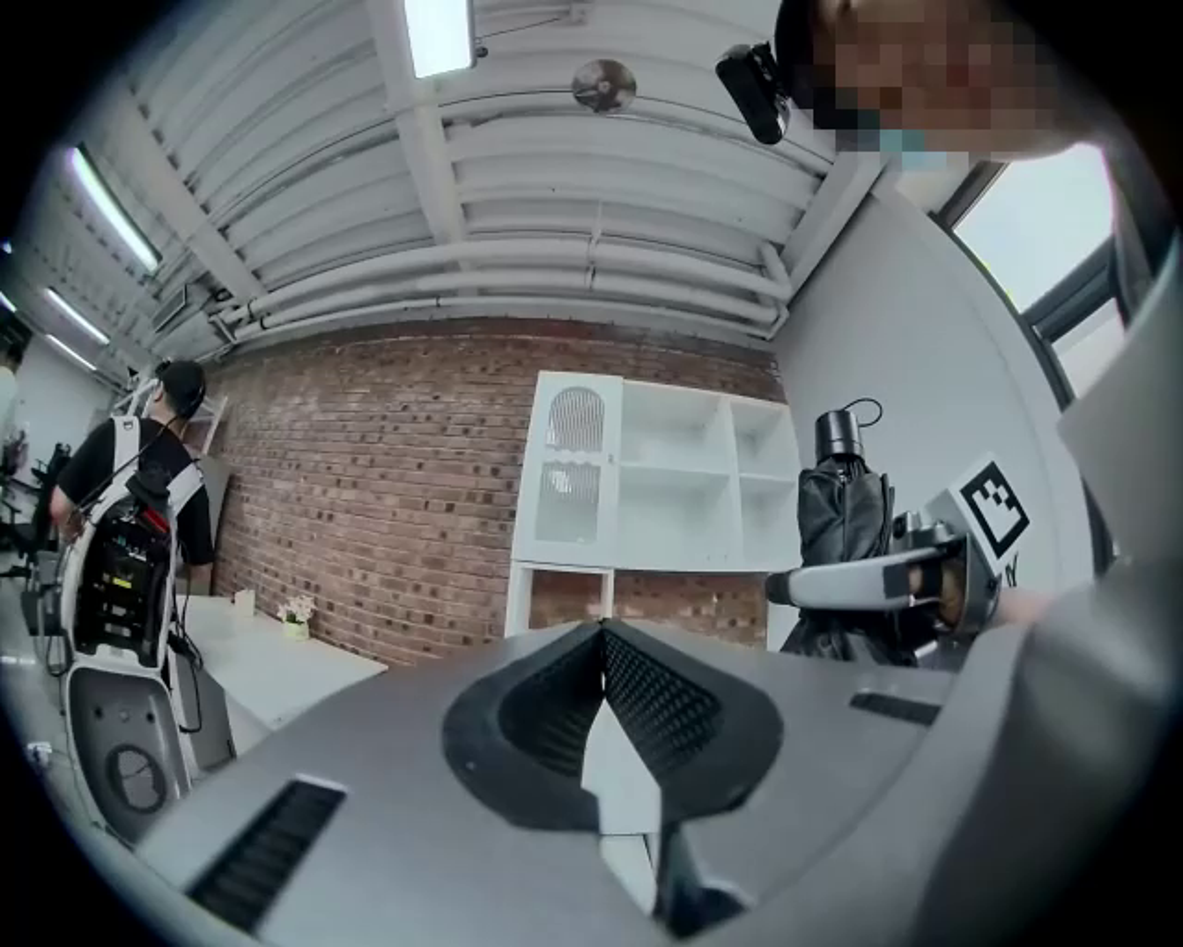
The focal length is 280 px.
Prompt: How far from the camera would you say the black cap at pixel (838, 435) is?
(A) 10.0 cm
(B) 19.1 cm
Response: B

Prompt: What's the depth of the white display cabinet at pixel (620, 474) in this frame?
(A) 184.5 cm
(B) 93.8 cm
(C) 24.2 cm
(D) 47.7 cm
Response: B

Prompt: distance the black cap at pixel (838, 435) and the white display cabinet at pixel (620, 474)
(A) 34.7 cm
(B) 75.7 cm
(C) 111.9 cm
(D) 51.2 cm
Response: B

